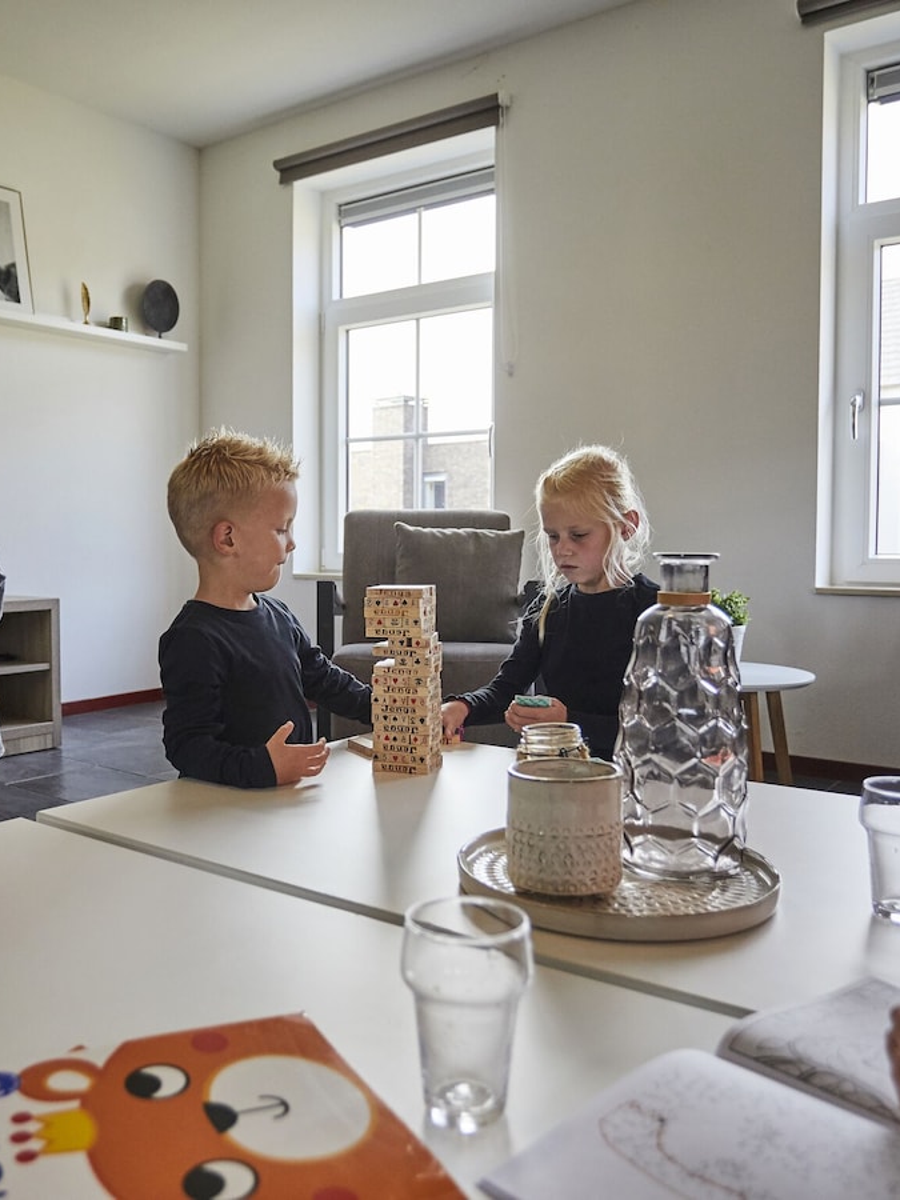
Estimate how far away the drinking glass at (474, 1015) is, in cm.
49.5
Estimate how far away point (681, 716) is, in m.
0.861
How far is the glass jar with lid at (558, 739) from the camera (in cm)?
103.9
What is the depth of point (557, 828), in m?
0.741
